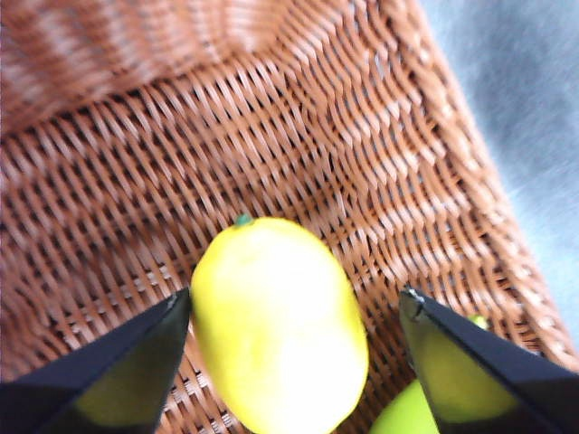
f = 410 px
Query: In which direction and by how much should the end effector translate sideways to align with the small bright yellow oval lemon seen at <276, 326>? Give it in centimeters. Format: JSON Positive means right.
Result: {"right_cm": -0.6}
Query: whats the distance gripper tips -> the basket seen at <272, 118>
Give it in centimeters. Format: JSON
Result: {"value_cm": 8.9}
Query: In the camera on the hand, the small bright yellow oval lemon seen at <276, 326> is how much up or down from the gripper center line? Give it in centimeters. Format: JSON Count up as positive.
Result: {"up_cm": -0.1}
